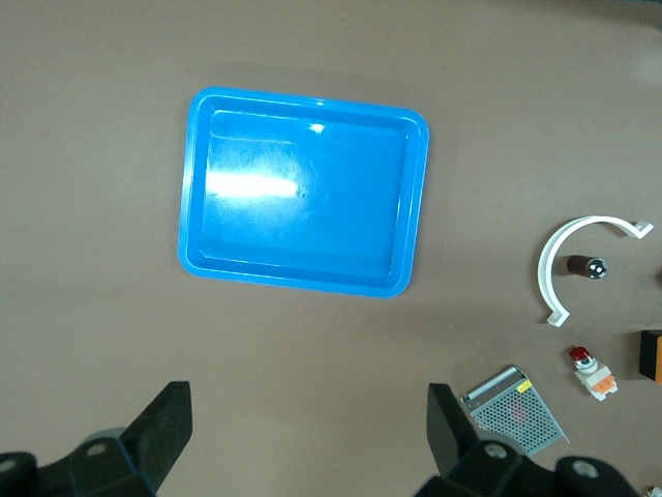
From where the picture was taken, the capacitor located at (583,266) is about 22.0 inches away.
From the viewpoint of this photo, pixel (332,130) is 22.8 inches away.
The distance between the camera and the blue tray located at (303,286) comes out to 22.5 inches.
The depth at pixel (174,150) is 22.8 inches.
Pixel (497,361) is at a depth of 24.2 inches.
